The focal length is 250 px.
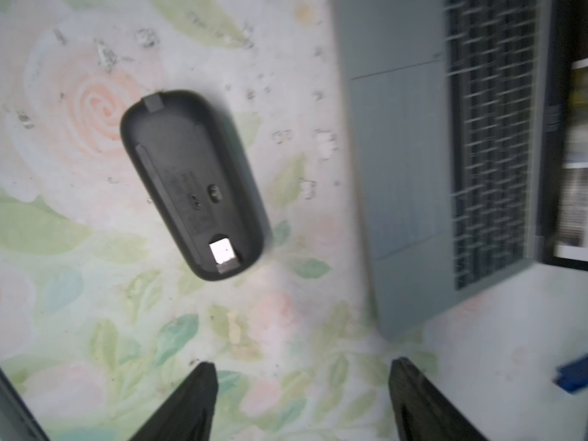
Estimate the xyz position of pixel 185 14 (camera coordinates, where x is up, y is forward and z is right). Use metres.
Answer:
(0.119, 0.157, -0.068)

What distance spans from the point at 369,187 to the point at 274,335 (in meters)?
0.150

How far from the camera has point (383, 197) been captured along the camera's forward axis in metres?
0.222

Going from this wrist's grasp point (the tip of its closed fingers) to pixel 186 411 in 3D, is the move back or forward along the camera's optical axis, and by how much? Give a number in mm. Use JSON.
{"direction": "back", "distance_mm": 25}

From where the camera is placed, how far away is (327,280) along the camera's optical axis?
228mm

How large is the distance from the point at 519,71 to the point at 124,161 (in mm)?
347

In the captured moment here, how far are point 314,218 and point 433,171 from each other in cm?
12.1

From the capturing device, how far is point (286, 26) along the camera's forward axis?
176 millimetres

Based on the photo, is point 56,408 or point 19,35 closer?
point 19,35

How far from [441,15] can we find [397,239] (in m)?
0.176

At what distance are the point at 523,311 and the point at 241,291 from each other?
383 millimetres

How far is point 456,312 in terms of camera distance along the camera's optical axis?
0.952ft

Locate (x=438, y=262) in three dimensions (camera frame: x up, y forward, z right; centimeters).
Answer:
(-4.1, 25.7, 15.2)

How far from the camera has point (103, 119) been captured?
6.12 inches

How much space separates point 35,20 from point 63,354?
194 millimetres

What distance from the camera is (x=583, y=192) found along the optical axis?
0.800 ft

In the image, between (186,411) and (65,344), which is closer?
(186,411)

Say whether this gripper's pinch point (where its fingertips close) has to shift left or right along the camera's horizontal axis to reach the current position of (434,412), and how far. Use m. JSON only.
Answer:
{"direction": "right", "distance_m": 0.037}

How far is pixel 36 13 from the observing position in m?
0.138

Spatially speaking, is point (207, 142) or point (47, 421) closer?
point (207, 142)

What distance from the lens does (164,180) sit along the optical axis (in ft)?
0.490

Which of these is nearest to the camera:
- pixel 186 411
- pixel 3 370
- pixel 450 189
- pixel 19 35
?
pixel 186 411

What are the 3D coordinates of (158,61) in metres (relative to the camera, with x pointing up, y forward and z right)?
(0.093, 0.158, -0.084)

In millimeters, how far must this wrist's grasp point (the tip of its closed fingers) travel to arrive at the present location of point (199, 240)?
101

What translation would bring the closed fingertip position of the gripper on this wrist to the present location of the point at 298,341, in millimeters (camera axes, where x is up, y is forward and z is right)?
(-54, 138, 3)

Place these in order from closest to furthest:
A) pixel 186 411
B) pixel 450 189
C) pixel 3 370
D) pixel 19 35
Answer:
pixel 186 411 → pixel 19 35 → pixel 3 370 → pixel 450 189

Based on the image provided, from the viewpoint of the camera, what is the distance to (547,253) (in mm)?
278
